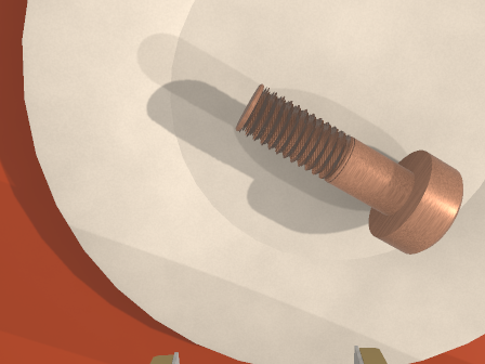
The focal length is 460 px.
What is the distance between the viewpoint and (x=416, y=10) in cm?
17.4

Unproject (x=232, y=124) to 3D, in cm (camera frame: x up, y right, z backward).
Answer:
(2.3, -0.4, -18.9)

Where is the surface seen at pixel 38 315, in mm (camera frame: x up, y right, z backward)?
(-62, -94, -221)

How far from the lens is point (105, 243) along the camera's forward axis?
195mm

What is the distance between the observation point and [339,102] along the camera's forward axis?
0.18 meters

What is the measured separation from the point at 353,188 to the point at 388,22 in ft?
0.22

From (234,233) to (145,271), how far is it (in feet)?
0.13

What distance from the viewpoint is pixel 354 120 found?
18.7cm

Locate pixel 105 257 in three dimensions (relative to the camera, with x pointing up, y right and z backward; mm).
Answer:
(-31, -56, -196)

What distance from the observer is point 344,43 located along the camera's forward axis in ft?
0.58

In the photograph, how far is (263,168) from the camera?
19.4 centimetres

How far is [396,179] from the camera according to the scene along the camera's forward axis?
16.5 cm

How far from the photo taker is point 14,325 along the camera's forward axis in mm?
223

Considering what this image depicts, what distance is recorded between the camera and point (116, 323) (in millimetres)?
222

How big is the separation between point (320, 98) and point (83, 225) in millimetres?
109
